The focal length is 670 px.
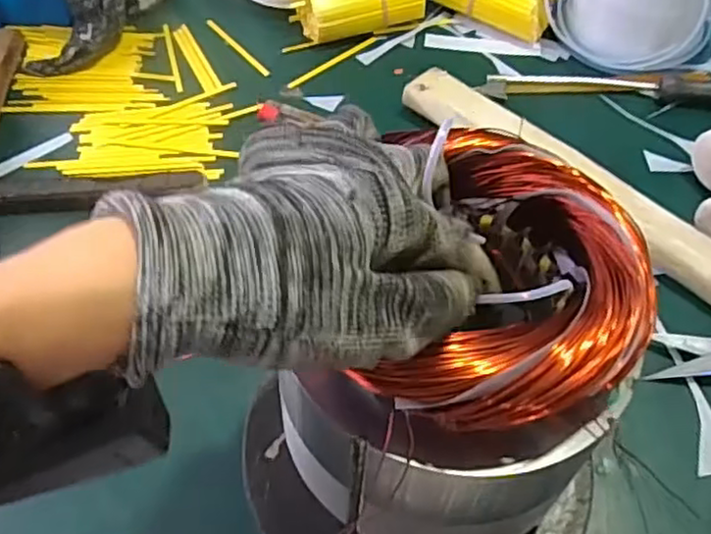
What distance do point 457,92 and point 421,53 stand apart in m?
0.10

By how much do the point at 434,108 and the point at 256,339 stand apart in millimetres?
411

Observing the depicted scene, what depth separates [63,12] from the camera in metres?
0.64

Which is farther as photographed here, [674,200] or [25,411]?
[674,200]

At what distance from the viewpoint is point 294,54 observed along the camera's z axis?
0.63 meters

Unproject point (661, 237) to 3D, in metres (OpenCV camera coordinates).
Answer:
(0.212, -0.021, 0.475)

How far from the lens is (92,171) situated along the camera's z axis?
20.50 inches

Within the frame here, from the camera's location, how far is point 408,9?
63.4 cm

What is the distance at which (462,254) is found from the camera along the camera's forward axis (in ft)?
0.78

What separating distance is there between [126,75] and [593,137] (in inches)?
16.56

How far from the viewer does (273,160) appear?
243 millimetres

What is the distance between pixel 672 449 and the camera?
0.42m

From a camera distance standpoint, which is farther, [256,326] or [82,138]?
[82,138]

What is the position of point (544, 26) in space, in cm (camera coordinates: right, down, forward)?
(17.9, -22.8, 63.0)

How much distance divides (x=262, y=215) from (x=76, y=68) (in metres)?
0.51

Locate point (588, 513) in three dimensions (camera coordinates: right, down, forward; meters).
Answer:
(0.128, 0.135, 0.386)

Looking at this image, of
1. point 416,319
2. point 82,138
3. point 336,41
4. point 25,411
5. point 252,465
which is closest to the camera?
point 25,411

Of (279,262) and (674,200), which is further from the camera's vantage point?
(674,200)

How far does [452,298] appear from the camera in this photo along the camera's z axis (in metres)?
0.22

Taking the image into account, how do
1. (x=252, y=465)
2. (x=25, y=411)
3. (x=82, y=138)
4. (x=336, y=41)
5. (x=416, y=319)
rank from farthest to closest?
(x=336, y=41) → (x=82, y=138) → (x=252, y=465) → (x=416, y=319) → (x=25, y=411)

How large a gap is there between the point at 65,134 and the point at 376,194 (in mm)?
448

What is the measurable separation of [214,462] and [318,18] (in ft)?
1.36

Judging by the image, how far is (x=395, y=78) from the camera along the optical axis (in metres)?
0.61
